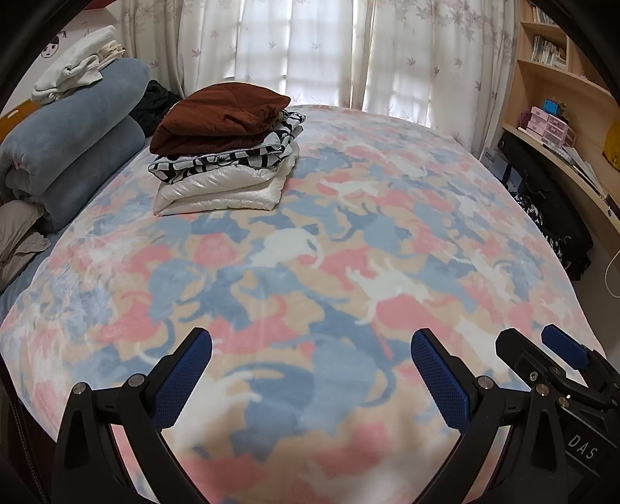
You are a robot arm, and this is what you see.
- Euclidean the surface at [387, 241]–the cat-print blanket at [349, 240]: 0.07 metres
- Euclidean the surface at [222, 262]–the surface at [339, 383]: 0.24 metres
- Euclidean the surface at [255, 81]–the surface at [422, 316]: 1.47 metres
- Euclidean the surface at [252, 374]–the surface at [454, 81]: 1.50 metres
- z offset the surface at [255, 81] from the surface at [222, 262]: 0.73 metres
- closer to camera (the cat-print blanket at [349, 240] vs the surface at [454, 81]): the cat-print blanket at [349, 240]
